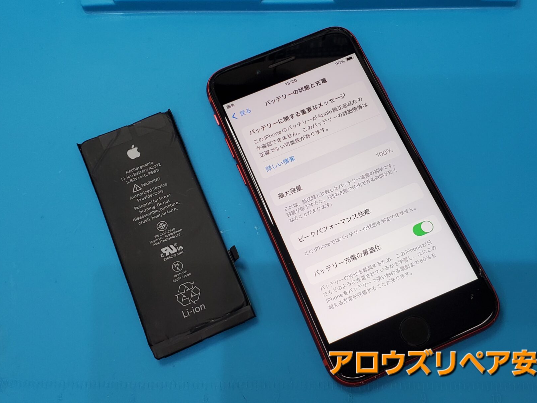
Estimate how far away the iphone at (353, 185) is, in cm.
21.9
